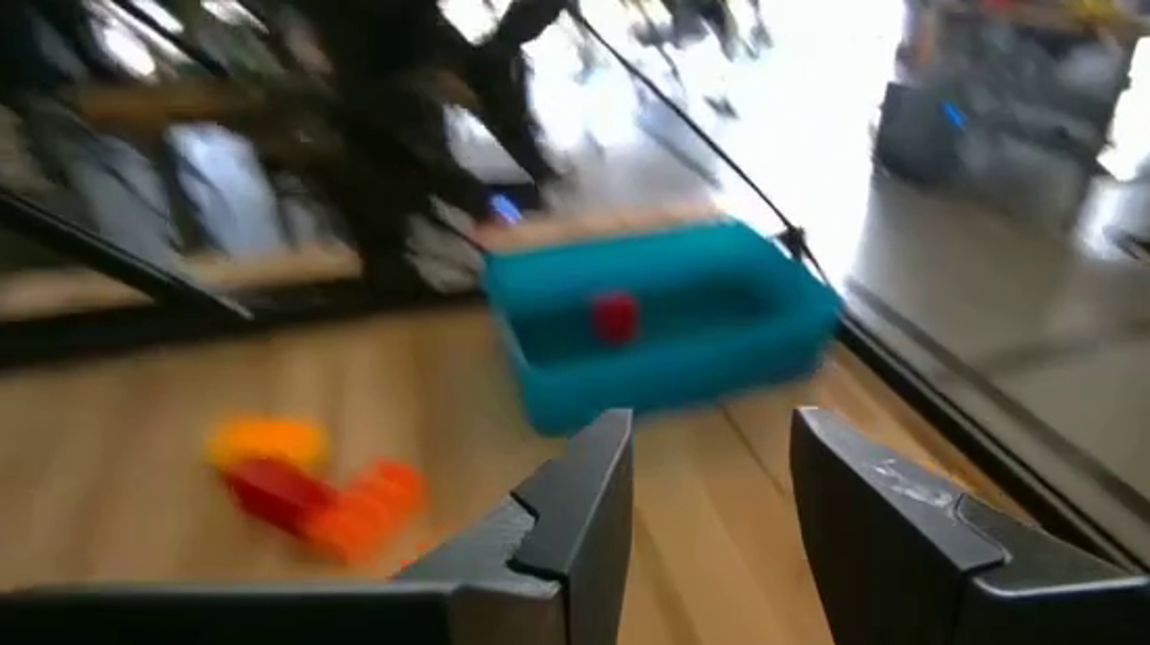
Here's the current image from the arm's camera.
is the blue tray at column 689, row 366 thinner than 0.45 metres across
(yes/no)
yes
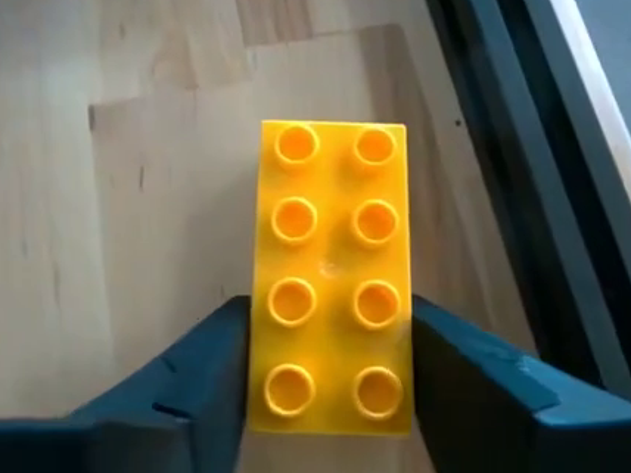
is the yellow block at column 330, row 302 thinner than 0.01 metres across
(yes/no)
no
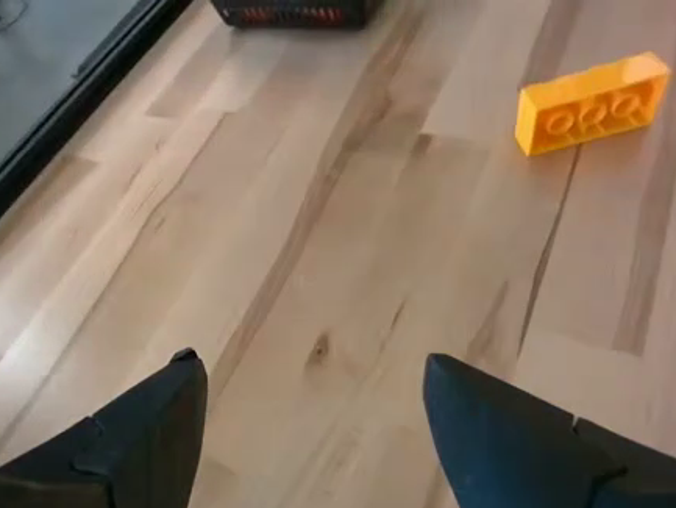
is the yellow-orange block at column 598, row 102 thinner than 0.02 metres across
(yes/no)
no
